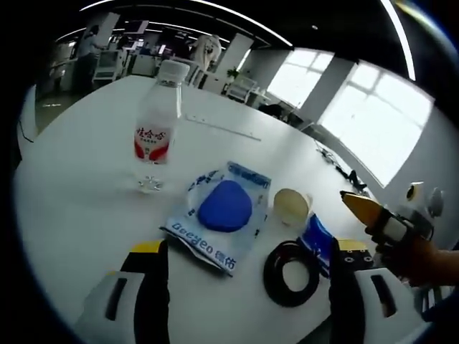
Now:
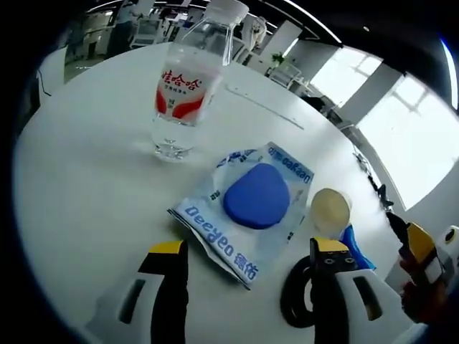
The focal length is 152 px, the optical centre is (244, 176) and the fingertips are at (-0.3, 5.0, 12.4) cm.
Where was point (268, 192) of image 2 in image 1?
[233, 202]
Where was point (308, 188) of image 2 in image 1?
[267, 192]
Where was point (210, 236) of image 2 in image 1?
[193, 241]
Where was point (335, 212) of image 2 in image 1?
[295, 207]
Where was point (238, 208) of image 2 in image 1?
[211, 218]
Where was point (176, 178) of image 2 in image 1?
[158, 205]
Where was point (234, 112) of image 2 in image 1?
[195, 141]
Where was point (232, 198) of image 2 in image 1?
[204, 212]
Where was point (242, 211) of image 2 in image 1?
[215, 220]
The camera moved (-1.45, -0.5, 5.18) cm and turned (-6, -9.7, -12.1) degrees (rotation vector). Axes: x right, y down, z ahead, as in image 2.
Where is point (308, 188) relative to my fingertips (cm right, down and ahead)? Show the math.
Same point in image 1: (267, 192)
Lens distortion: too large to triangulate
Depth ≈ 23.7 cm
Right of the camera ≈ 10.5 cm
Down from the camera ≈ 1.9 cm
Offset = (right, down, depth) − fingertips = (10.5, 1.9, 23.7) − (-0.3, 5.0, 12.4) = (10.8, -3.1, 11.3) cm
Between the fingers? no
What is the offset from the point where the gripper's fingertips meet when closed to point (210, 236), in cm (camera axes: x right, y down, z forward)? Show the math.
Same point in image 1: (193, 241)
Lens distortion: too large to triangulate
Depth ≈ 11.9 cm
Right of the camera ≈ -2.8 cm
Down from the camera ≈ 5.0 cm
Offset = (right, down, depth) − fingertips = (-2.8, 5.0, 11.9) − (-0.3, 5.0, 12.4) = (-2.5, 0.0, -0.5) cm
Between the fingers? maybe
